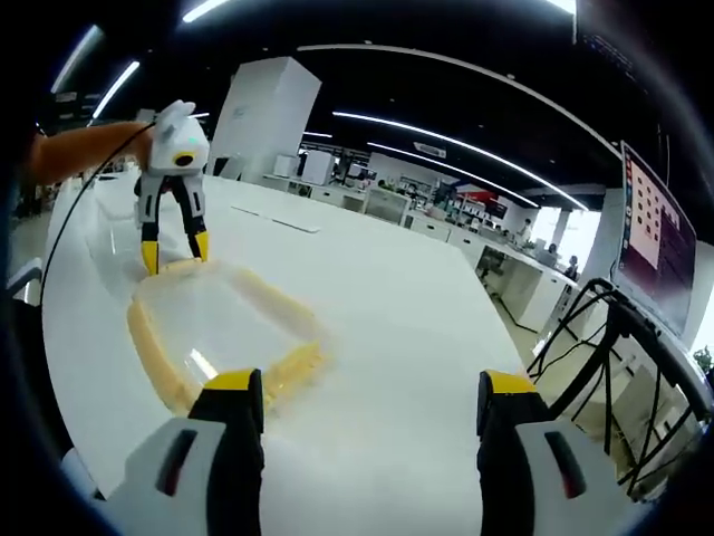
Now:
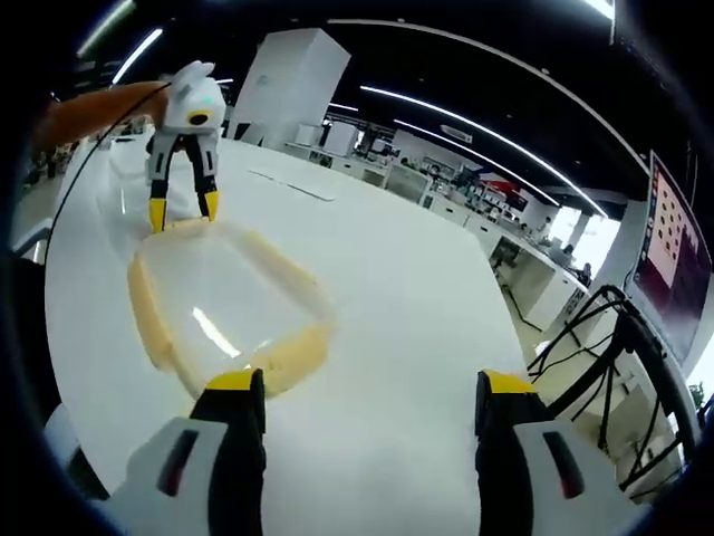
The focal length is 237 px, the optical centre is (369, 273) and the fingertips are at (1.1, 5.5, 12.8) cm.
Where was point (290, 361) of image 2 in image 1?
[287, 385]
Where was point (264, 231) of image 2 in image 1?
[256, 268]
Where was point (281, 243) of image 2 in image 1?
[273, 279]
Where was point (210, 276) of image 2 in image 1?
[208, 315]
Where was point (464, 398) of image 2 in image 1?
[466, 406]
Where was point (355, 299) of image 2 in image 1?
[349, 325]
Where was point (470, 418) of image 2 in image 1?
[473, 418]
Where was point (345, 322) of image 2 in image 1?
[340, 345]
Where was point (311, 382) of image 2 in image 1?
[309, 401]
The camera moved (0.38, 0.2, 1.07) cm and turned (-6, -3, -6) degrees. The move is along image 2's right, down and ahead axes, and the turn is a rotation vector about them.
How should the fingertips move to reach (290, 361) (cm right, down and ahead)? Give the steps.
In image 1: (287, 385)
Lens distortion: too large to triangulate
Estimated depth ~ 14.8 cm
Right of the camera ~ -5.4 cm
Down from the camera ~ 6.1 cm
From the fingertips = (right, down, depth) - fingertips = (-5.4, 6.1, 14.8) - (1.1, 5.5, 12.8) = (-6.5, 0.6, 2.0) cm
Between the fingers? no
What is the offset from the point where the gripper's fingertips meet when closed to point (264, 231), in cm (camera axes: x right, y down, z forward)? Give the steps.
In image 1: (256, 268)
Lens distortion: small
Without the rotation = (256, 268) rotated by (6, 3, 6) degrees = (272, 232)
Disparity in x = 272 - 264 = 8 px, too small to triangulate
Estimated depth ~ 30.0 cm
Right of the camera ~ -14.4 cm
Down from the camera ~ -5.7 cm
From the fingertips = (right, down, depth) - fingertips = (-14.4, -5.7, 30.0) - (1.1, 5.5, 12.8) = (-15.5, -11.2, 17.2) cm
Between the fingers? no
